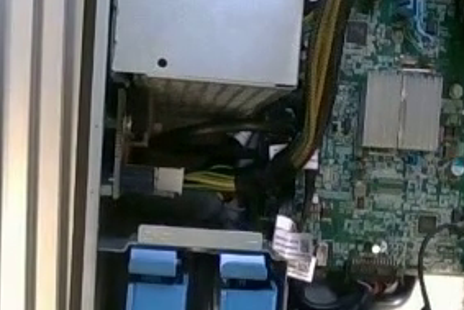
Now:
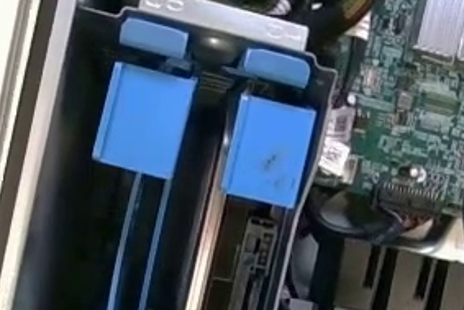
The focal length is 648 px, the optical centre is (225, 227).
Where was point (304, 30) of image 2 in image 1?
[259, 234]
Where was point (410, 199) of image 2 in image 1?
[376, 269]
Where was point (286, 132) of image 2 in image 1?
out of view
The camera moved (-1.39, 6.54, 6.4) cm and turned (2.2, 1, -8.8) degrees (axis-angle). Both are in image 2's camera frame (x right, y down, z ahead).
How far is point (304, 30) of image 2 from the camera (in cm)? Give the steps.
Match in image 1: (259, 234)
Lens distortion: small
Without the rotation = (259, 234) rotated by (-2.2, -1, 8.8) degrees = (244, 263)
Parallax in y = 263 - 30 = 233 px
Pixels from centre = 263 - 227 = 36 px
Depth = (focal length * move down - pixels from centre * move ahead) / parallax = (648 * 6.54 - 36 * 6.4) / 233 = (4237.92 - 230.4) / 233 = 4007.52 / 233 = 17.2 cm
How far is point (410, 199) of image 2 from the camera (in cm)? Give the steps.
Match in image 1: (376, 269)
Lens distortion: small
Without the rotation = (376, 269) rotated by (-2.2, -1, 8.8) degrees = (355, 316)
Parallax in y = 316 - 199 = 117 px
Pixels from centre = 316 - 227 = 89 px
Depth = (focal length * move down - pixels from centre * move ahead) / parallax = (648 * 6.54 - 89 * 6.4) / 117 = (4237.92 - 569.6) / 117 = 3668.32 / 117 = 31.4 cm
